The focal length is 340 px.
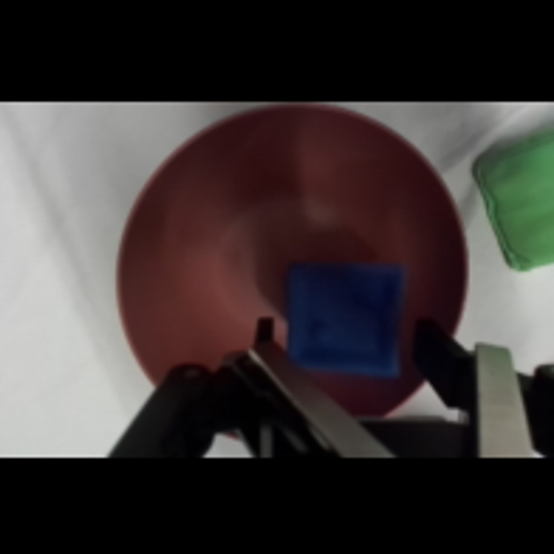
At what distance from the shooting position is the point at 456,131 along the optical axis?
0.214 meters

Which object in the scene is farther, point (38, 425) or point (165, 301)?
point (38, 425)

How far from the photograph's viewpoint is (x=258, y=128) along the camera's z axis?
0.161 m

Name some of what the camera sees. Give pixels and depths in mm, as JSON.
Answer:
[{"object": "small deep-blue cube", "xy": [346, 317], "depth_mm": 180}, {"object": "light-green block", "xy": [544, 204], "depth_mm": 203}, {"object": "round reddish-pink bowl", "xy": [202, 267], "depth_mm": 214}]

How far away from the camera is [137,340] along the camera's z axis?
17.2 cm

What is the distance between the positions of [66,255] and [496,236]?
0.280 meters

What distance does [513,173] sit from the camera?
0.205 metres

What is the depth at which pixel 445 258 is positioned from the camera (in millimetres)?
181

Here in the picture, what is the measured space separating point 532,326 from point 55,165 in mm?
335

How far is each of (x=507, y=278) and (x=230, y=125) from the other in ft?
0.687

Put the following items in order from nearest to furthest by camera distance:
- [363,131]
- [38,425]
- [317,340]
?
[363,131] < [317,340] < [38,425]

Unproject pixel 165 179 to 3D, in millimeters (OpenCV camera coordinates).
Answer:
(-51, -45, 159)

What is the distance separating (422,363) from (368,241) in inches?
3.85

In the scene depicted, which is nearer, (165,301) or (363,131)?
(363,131)

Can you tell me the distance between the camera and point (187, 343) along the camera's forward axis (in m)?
0.202

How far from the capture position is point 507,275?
0.235 metres

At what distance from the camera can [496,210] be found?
8.63 inches

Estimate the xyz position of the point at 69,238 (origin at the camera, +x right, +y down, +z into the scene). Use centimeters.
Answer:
(-13.0, -2.4, 21.5)
